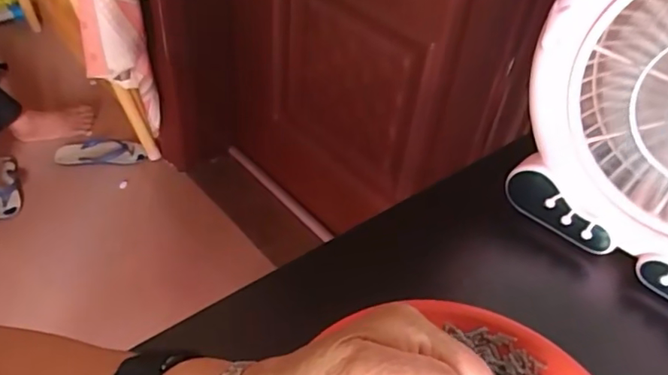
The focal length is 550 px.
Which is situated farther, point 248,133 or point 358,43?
point 248,133

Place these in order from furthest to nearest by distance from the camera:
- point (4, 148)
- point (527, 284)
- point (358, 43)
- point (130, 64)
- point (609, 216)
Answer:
point (4, 148) > point (130, 64) > point (358, 43) > point (527, 284) > point (609, 216)

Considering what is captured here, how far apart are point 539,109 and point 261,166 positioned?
4.072ft

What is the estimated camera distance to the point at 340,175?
4.391 feet

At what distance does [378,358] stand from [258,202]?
55.94 inches

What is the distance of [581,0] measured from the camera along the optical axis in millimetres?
364

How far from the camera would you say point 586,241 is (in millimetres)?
413

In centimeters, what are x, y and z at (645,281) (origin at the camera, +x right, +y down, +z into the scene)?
(22.0, 6.7, 39.3)

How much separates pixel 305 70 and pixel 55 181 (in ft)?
2.671

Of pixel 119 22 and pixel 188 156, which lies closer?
pixel 119 22

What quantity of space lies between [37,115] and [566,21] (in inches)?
61.44

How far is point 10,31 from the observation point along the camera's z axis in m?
2.052

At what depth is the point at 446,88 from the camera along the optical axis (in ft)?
3.023

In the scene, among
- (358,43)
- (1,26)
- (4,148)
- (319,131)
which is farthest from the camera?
(1,26)

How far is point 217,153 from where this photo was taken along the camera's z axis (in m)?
1.652

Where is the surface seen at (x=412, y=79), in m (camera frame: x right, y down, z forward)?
(0.141, -0.195, 1.004)

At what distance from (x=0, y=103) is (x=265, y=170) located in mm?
743

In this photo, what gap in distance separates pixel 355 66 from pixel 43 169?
992 mm

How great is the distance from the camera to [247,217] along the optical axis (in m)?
1.630

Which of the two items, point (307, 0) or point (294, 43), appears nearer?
point (307, 0)

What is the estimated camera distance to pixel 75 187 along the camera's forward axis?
157.4cm

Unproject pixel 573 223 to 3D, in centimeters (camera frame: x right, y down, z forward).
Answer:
(17.9, 2.7, 41.4)

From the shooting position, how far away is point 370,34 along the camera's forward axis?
1030 mm
